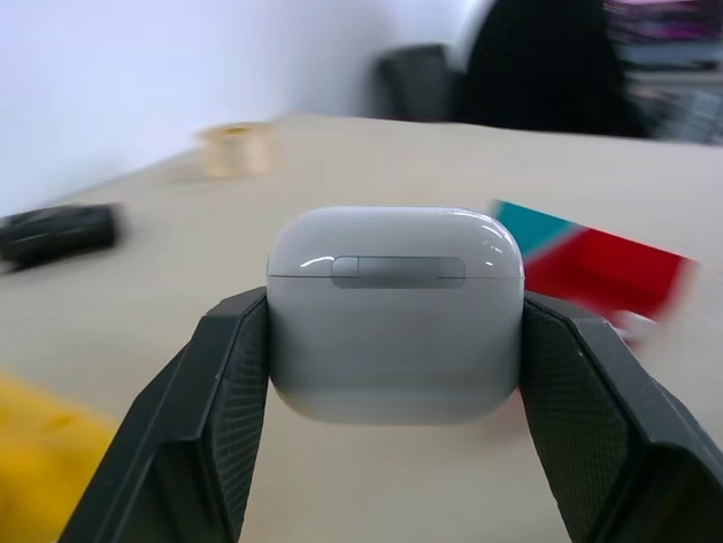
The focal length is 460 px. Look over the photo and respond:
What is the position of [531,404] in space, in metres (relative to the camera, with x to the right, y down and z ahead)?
(0.034, 0.026, 0.089)

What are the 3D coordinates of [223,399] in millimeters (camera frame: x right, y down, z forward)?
(-20, 18, 64)

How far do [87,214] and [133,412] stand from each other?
1.509ft

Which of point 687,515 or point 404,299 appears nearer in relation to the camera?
point 687,515

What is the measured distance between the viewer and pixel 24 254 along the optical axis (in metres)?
0.419

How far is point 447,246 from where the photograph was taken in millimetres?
87

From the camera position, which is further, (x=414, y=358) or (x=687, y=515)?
(x=414, y=358)

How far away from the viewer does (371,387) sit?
8.8 cm

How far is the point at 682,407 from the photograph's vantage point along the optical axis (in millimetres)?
62

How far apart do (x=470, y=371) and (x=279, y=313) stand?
38 millimetres

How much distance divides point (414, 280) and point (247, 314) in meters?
0.032

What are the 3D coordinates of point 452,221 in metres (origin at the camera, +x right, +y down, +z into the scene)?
(0.018, -0.010, 0.088)

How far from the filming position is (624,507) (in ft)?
0.203

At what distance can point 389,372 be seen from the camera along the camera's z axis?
0.087 metres

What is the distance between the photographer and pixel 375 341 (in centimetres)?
8.7

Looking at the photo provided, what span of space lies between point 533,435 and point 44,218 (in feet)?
1.675

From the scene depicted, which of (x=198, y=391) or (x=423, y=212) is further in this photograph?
(x=423, y=212)

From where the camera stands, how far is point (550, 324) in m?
0.081

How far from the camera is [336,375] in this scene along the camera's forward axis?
0.291 feet

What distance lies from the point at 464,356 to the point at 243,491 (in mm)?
46

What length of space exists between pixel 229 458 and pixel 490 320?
5.2 cm
